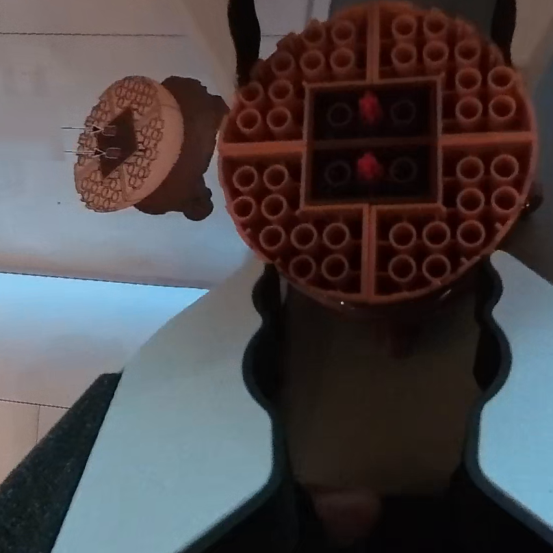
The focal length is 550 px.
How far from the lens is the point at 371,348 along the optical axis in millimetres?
177

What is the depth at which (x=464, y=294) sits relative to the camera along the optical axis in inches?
6.77

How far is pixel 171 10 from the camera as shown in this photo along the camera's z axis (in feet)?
0.77

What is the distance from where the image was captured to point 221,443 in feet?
0.26

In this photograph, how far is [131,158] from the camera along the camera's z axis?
22.3cm

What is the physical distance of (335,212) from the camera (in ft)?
0.44

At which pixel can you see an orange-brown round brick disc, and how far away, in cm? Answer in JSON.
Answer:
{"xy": [374, 148], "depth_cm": 13.3}

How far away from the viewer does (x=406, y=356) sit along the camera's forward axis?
17.3cm

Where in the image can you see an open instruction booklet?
(15, 95)
